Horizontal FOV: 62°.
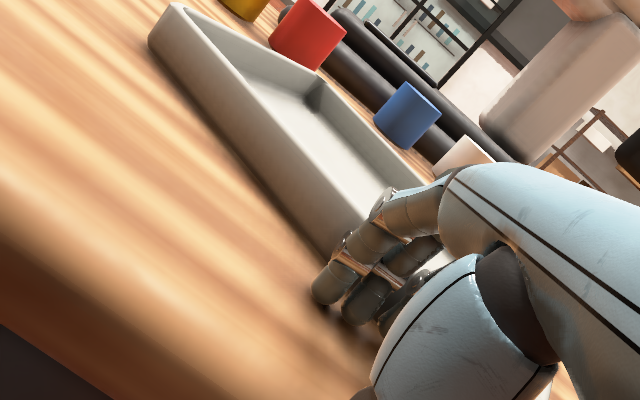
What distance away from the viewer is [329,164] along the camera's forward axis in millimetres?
421

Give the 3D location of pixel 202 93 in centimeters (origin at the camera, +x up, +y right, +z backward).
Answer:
(6.4, -7.1, -32.0)

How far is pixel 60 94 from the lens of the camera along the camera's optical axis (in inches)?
8.94

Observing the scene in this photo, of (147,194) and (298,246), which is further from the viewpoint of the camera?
(298,246)

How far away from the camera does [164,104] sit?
29.7 cm

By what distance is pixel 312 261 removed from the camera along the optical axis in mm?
276

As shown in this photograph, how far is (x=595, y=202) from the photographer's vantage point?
0.10m

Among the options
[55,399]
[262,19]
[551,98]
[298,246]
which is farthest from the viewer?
[551,98]

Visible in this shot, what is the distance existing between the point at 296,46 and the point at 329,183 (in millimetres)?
399

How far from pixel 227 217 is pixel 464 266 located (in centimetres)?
15.7

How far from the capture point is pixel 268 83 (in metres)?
0.47

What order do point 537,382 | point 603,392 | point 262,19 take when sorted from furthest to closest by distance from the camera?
1. point 262,19
2. point 537,382
3. point 603,392

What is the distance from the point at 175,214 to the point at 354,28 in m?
0.68

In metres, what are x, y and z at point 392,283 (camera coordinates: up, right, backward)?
(-0.038, 0.033, -0.242)

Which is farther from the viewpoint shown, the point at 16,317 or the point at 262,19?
the point at 262,19

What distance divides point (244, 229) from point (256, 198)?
0.04 m

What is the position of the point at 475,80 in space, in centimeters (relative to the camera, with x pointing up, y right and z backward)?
(230.6, 300.0, -1022.1)

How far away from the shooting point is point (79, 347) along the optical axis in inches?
6.78

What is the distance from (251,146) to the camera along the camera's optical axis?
0.996ft

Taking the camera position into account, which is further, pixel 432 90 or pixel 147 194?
pixel 432 90

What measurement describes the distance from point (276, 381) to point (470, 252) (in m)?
0.10

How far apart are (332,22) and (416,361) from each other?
0.58 meters

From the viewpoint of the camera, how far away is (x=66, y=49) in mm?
264
